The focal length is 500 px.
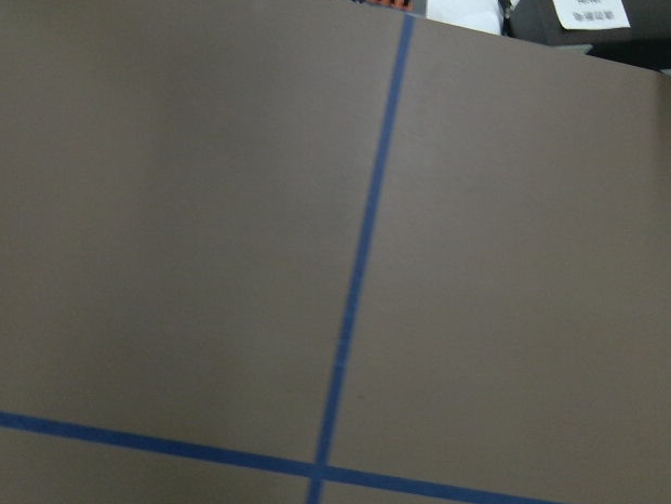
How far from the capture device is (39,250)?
381 millimetres

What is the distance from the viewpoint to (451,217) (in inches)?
16.65

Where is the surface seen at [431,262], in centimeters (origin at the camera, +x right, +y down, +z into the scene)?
(8.0, 0.9, 41.3)

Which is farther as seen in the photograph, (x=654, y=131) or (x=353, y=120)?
(x=654, y=131)

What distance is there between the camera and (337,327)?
392mm

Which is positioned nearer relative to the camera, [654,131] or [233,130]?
[233,130]

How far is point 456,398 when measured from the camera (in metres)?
0.39

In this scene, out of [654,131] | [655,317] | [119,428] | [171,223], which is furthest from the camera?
[654,131]

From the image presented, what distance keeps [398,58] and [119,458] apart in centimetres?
39.2

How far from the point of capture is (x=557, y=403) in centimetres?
40.3

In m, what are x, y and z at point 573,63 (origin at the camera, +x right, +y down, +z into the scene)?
(0.223, -0.177, 0.465)

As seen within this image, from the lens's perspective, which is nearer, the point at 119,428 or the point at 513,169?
the point at 119,428

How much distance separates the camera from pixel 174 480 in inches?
14.22

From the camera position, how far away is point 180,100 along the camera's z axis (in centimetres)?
41.8

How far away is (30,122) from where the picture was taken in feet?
1.31

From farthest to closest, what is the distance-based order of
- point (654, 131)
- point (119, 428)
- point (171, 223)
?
point (654, 131) → point (171, 223) → point (119, 428)

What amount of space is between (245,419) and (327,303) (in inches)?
4.18

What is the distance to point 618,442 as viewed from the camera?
400mm

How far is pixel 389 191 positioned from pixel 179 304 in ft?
0.63

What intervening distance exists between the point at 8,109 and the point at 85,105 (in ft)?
0.20

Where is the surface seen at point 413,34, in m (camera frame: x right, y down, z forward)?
(0.071, -0.198, 0.452)

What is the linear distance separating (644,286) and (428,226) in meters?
0.20

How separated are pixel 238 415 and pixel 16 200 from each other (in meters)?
0.24
